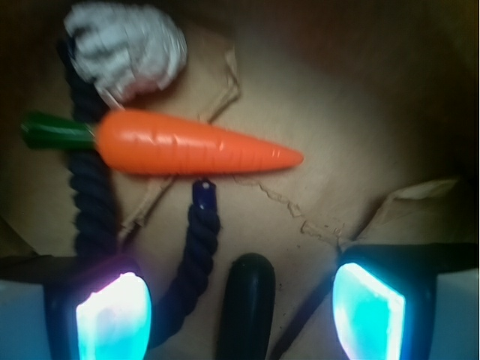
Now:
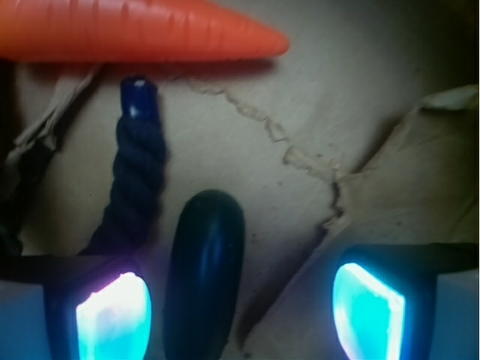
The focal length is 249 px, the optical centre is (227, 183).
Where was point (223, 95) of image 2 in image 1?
[258, 186]
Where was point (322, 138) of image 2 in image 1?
[327, 214]
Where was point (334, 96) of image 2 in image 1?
[335, 184]
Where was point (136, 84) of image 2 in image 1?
[203, 185]
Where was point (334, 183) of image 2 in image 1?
[338, 246]
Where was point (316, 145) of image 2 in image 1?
[324, 219]
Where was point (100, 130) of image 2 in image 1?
[173, 210]
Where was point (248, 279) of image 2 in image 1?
[278, 317]
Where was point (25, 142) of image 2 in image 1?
[130, 225]
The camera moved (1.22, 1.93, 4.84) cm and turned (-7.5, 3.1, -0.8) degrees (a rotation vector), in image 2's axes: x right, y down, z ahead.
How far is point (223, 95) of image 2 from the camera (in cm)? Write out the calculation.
In image 1: (258, 186)
Lens distortion: small
With the camera's turn undone = (258, 186) rotated by (7.5, -3.1, 0.8) degrees = (245, 154)
Disparity in y = 154 - 95 = 59 px
Pixels from centre = 154 - 183 = -29 px
Depth = (focal length * move down - pixels from centre * move ahead) / disparity = (249 * 1.93 - (-29) * 4.84) / 59 = (480.57 - (-140.36)) / 59 = 620.93 / 59 = 10.5 cm
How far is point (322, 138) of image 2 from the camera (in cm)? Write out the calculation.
In image 1: (327, 214)
Lens distortion: small
With the camera's turn undone = (327, 214) rotated by (7.5, -3.1, 0.8) degrees = (311, 182)
Disparity in y = 182 - 138 = 44 px
Pixels from centre = 182 - 183 = -1 px
Depth = (focal length * move down - pixels from centre * move ahead) / disparity = (249 * 1.93 - (-1) * 4.84) / 44 = (480.57 - (-4.84)) / 44 = 485.41 / 44 = 11.0 cm
